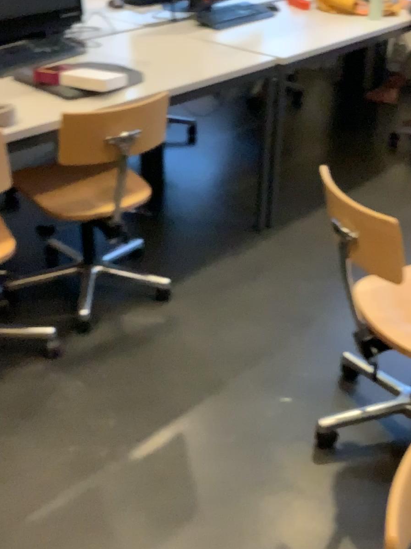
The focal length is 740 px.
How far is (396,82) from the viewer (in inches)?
171

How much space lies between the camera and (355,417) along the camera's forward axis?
79.9 inches

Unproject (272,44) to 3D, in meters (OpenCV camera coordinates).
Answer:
(0.28, -0.95, 3.09)

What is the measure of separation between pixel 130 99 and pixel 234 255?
93 centimetres

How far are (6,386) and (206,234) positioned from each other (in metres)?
1.21

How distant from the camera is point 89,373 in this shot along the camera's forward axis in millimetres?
2331

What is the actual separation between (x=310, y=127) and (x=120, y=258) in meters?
1.84

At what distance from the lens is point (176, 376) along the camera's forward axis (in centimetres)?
232

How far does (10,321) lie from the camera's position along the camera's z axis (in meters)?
2.56

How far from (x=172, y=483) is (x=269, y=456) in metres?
0.28

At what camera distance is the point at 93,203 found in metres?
2.52

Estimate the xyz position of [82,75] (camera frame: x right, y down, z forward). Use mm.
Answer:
(-417, -675, 2555)

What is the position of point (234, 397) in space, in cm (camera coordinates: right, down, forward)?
(9, 37, 224)

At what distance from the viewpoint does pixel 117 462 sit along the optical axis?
6.53 feet

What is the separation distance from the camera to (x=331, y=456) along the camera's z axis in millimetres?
2001

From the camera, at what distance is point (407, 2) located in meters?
3.59

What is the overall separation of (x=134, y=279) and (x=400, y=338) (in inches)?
49.7
